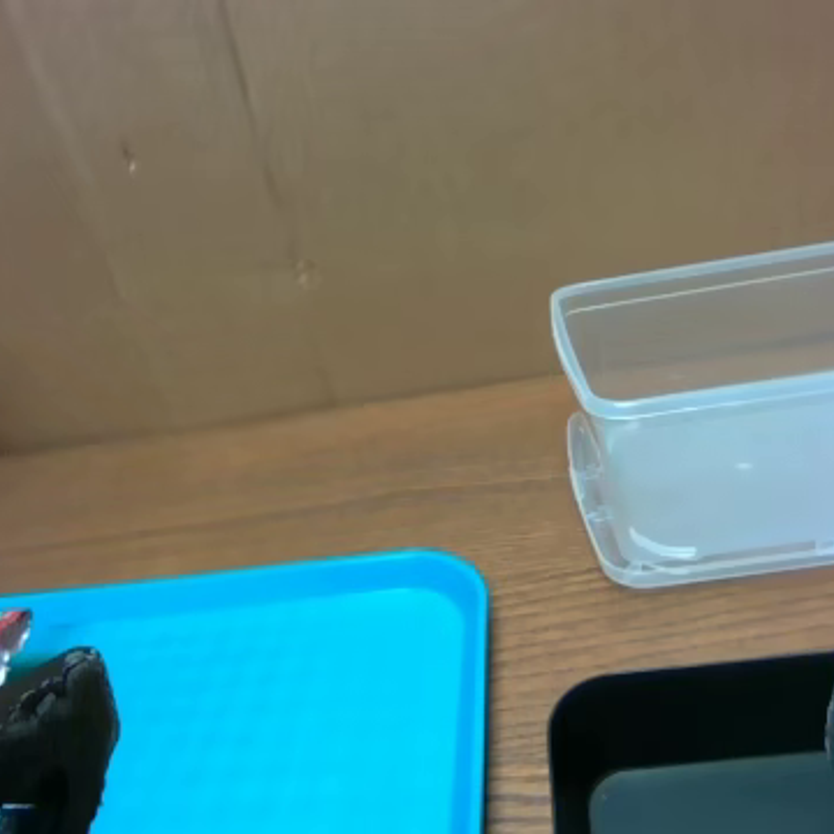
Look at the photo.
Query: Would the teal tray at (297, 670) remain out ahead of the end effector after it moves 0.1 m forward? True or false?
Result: True.
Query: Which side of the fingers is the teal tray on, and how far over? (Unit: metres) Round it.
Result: Should be 0.09 m left.
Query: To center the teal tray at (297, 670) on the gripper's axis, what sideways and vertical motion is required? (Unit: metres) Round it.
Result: Go 0.09 m left and 0.20 m down.
